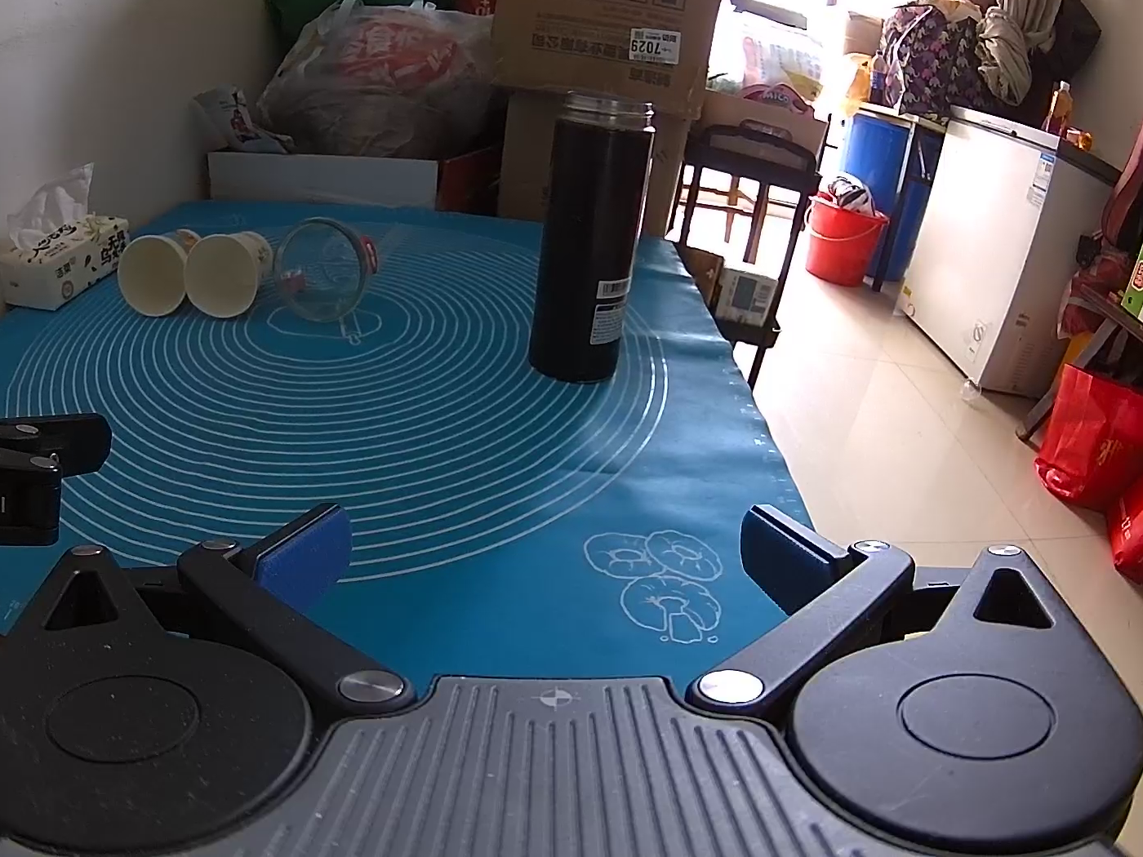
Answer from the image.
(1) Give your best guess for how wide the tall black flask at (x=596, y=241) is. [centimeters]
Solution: Probably around 6.0cm.
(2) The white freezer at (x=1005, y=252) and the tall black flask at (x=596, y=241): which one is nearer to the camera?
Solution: Looks like the tall black flask.
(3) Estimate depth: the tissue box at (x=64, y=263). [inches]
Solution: That's 15.8in.
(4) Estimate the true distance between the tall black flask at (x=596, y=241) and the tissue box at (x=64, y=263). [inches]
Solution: Roughly 18.2in in a straight line.
